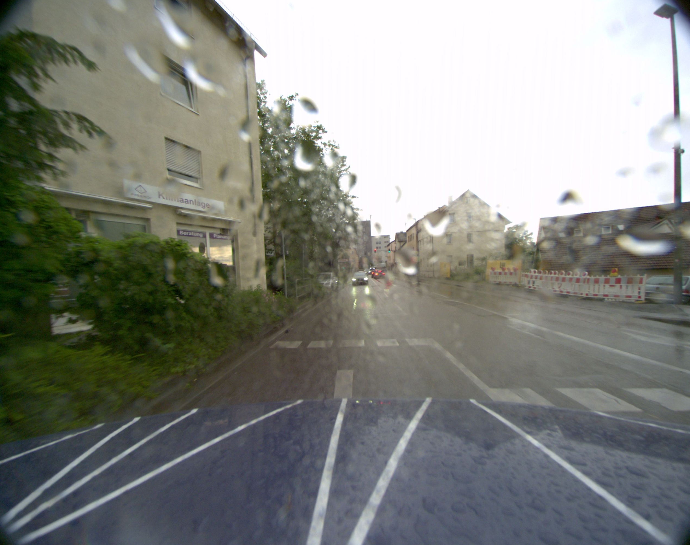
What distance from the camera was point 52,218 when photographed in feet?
12.6

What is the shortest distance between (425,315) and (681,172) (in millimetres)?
9640

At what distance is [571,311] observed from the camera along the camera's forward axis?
39.7 ft

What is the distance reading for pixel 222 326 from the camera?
451 cm

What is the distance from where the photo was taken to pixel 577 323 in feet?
39.0

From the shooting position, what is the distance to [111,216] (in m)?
6.67

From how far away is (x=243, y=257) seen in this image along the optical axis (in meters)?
10.4

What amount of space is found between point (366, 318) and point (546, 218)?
4468 cm

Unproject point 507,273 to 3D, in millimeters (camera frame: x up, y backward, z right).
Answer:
(-100, -18377, 12050)

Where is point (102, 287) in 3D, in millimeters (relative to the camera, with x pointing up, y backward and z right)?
(-196, -3273, -3180)

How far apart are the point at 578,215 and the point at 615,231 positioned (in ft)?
16.5

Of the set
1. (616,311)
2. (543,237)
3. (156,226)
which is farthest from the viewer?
(543,237)

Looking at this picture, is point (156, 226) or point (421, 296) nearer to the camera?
point (156, 226)

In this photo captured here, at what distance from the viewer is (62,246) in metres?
3.81

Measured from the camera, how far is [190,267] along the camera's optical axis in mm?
4041

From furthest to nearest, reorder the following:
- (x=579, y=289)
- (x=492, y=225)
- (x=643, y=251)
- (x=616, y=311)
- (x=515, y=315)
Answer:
(x=492, y=225) > (x=643, y=251) > (x=515, y=315) > (x=579, y=289) > (x=616, y=311)

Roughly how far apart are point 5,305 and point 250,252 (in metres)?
9.00

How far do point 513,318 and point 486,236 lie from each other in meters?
18.8

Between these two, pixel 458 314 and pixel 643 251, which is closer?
pixel 458 314

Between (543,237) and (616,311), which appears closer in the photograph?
(616,311)

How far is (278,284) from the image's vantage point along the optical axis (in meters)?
16.5

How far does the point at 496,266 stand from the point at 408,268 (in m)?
40.6

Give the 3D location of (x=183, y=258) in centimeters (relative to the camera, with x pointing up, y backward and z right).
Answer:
(24, -424, -274)
